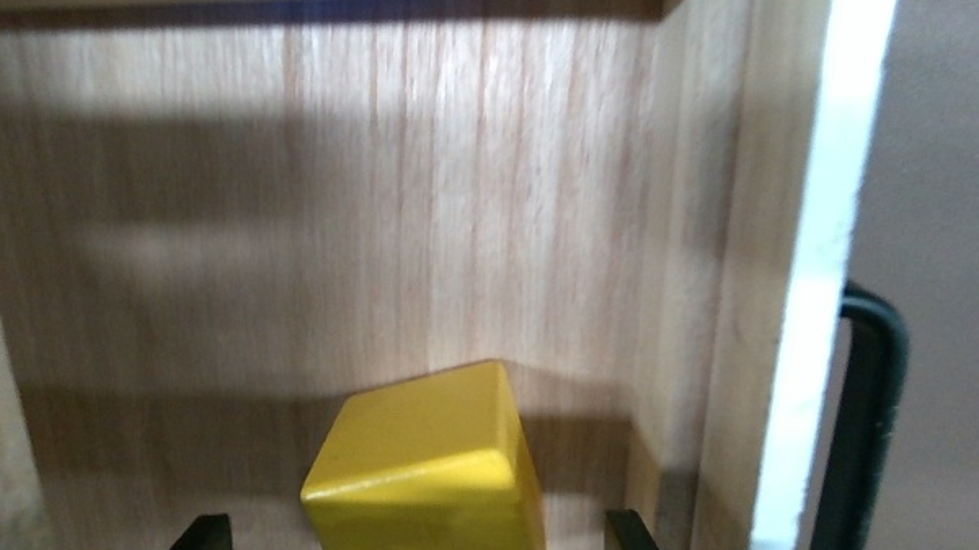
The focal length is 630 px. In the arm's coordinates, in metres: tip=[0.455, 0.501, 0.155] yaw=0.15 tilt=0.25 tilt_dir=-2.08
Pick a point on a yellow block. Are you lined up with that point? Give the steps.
Yellow block: at (433, 505)
Where the gripper would land: (419, 522)
Offset right in the image ≈ 0.007 m
Offset up in the image ≈ 0.018 m
Image right, in the arm's axes = (cos(yaw), sin(yaw)) = (cos(0.15), sin(0.15)) = (0.989, 0.149)
Image up, in the arm's axes = (-sin(yaw), cos(yaw)) = (-0.149, 0.989)
Move = offset right * image right + offset up * image up = 0.007 * (0.989, 0.149) + 0.018 * (-0.149, 0.989) = (0.004, 0.019) m
Target = tip + move = (0.455, 0.501) + (0.004, 0.019) = (0.459, 0.520) m
Distance to move = sqrt(0.004^2 + 0.019^2) = 0.019 m
Lined up (within 0.02 m)? 0.019 < 0.02, so yes
